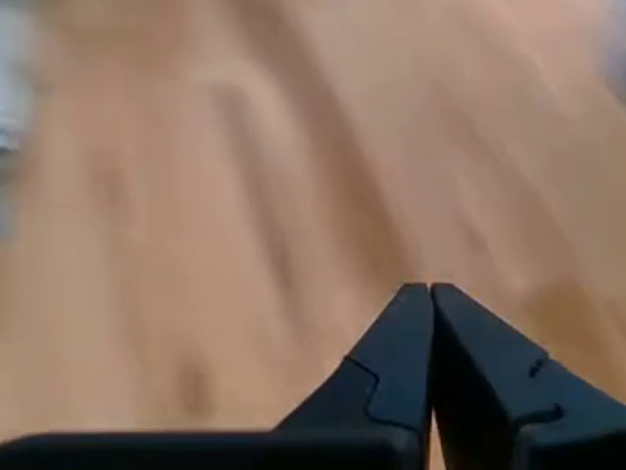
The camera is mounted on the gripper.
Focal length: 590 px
**Question:** Could you estimate how far the spot at 340,64 is from the camera? Give it in inches. Answer in a sentence.
**Answer:** I'd say 17.6 inches.

**Question:** Could you estimate how far the spot at 216,374 is from the camera? Give it in inches. Answer in a sentence.
**Answer:** I'd say 14.4 inches.

**Question:** Could you estimate how far the spot at 532,358 is from the camera? Give it in inches. Answer in a sentence.
**Answer:** I'd say 2.9 inches.

**Question:** Could you estimate how far the spot at 313,298 is from the camera? Give it in inches. Answer in a sentence.
**Answer:** I'd say 14.6 inches.

**Question:** Could you estimate how far the spot at 389,48 is from the camera? Give it in inches. Answer in a sentence.
**Answer:** I'd say 17.3 inches.

**Question:** Could you estimate how far the spot at 434,465 is from the camera? Give it in inches. Answer in a sentence.
**Answer:** I'd say 12.2 inches.

**Question:** Please tell me the depth of the spot at 31,412 as seen from the camera. Give it in inches. Tell me briefly.
**Answer:** 15.3 inches or so.

